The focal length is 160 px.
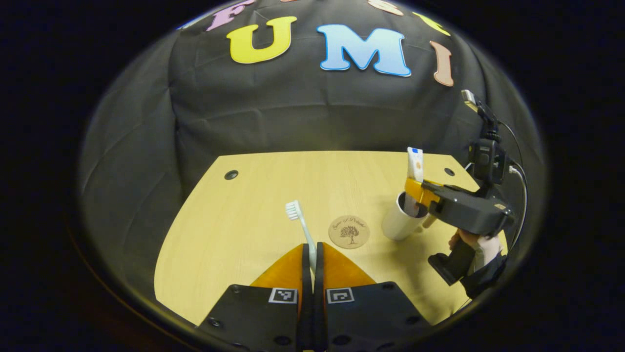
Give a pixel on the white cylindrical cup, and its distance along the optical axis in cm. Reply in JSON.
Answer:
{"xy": [400, 222], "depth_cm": 28.7}

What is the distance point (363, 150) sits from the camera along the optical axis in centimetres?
82.6

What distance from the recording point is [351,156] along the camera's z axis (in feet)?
2.106

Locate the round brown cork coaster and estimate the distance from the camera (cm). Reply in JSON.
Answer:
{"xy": [349, 231], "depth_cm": 35.4}

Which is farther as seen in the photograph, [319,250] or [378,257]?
[378,257]

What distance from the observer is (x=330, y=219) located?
1.295 ft

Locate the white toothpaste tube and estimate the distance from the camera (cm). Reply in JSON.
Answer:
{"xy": [413, 177], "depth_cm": 24.9}

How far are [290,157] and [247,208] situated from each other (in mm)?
315

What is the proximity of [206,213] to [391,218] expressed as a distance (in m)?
0.534

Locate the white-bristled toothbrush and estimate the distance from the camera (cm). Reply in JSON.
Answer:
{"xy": [295, 210], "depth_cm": 17.8}

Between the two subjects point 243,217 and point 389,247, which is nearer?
point 389,247

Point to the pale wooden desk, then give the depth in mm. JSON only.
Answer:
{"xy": [234, 230], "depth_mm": 364}

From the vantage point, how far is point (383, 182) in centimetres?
50.1

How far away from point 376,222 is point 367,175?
21.9 cm

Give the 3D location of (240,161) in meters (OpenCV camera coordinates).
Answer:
(-0.324, -0.084, 0.636)

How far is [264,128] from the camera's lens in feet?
2.529

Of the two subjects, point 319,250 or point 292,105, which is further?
point 292,105

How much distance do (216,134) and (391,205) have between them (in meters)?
0.985

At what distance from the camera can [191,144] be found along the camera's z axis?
0.802 m

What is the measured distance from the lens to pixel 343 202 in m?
0.441

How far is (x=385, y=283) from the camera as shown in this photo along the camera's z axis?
61 mm

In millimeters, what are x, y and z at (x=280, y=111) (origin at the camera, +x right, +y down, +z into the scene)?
(-167, -386, 708)
